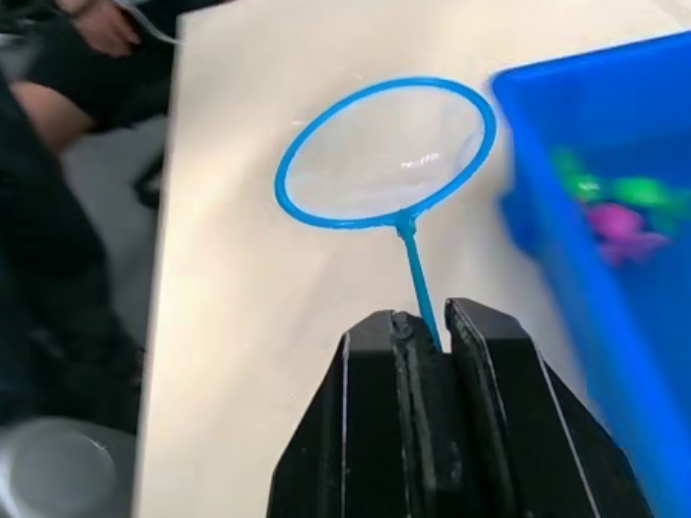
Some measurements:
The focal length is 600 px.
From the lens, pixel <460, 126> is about 19.3 cm away.
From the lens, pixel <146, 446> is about 28.1 cm away.
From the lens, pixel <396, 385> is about 6.8 cm away.
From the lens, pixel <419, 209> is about 17.5 cm away.
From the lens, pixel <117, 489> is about 36.2 cm away.
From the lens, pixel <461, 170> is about 18.1 cm away.
